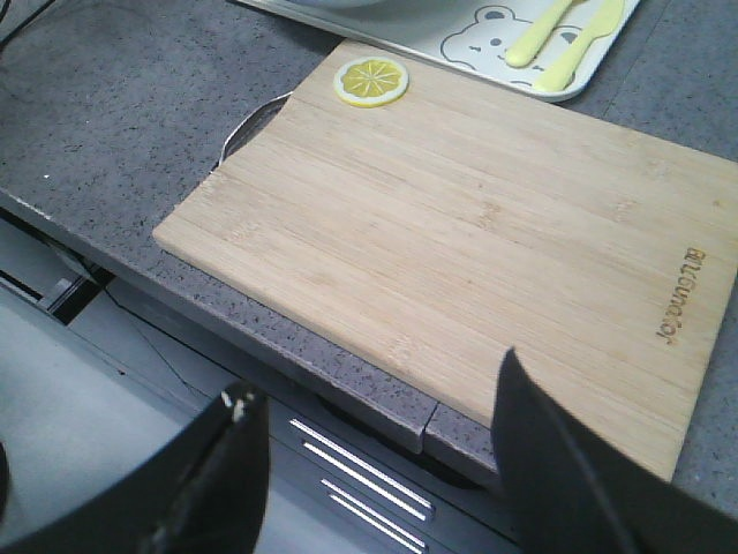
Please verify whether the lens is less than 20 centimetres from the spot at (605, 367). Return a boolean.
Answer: false
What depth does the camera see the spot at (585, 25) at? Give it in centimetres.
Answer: 48.7 centimetres
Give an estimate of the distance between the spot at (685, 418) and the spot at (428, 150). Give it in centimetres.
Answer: 22.6 centimetres
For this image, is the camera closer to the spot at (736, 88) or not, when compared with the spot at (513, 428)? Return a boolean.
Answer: false
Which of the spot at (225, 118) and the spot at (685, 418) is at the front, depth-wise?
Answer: the spot at (685, 418)
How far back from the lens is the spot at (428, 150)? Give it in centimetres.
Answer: 40.0 centimetres
